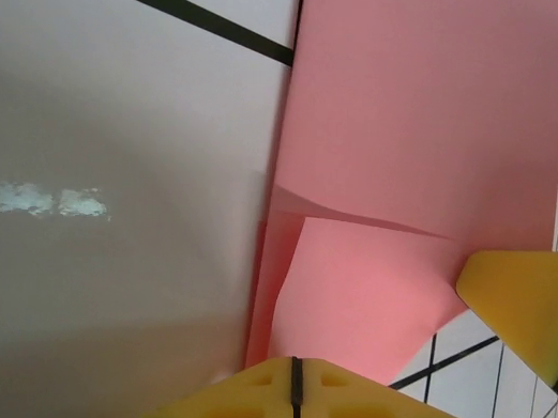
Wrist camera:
1. Which is further into the scene, the spot at pixel (413,106) or the spot at pixel (147,364)?
The spot at pixel (413,106)
2. Tell me how far it is between the spot at pixel (120,201) and the spot at pixel (219,333). Give it in centimetres.
3.8 cm
3. distance from camera to the spot at pixel (54,44) in centimetres?
6.7 cm
4. What distance is the spot at pixel (328,353) from the camera at in centimetres?
11.7 cm
5. Under 6 cm from the camera, the spot at pixel (219,333)? True or false?
False
6. How far is the spot at pixel (147,364) away from the spot at pixel (328,353) in centimetres?
5.3 cm
